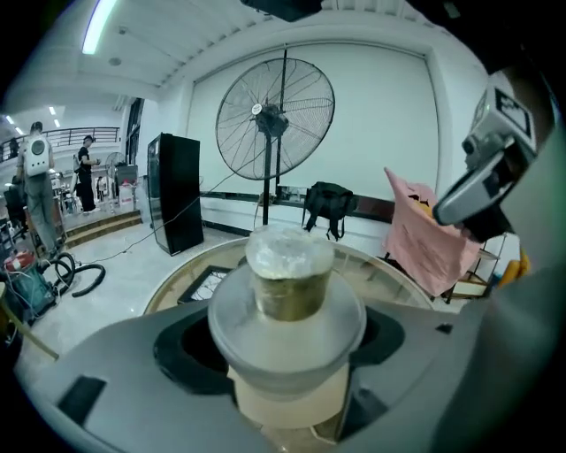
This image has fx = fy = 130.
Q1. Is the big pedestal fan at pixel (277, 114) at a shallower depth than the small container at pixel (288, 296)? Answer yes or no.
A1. no

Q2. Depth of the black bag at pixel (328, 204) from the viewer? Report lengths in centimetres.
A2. That's 119.1 centimetres.

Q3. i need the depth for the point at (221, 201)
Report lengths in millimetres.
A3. About 1788 millimetres from the camera.

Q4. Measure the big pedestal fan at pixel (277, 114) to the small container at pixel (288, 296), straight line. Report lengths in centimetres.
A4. My estimate is 93.9 centimetres.

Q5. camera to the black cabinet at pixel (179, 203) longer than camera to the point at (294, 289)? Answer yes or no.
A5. yes

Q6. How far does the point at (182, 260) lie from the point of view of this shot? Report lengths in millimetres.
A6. About 1040 millimetres from the camera.

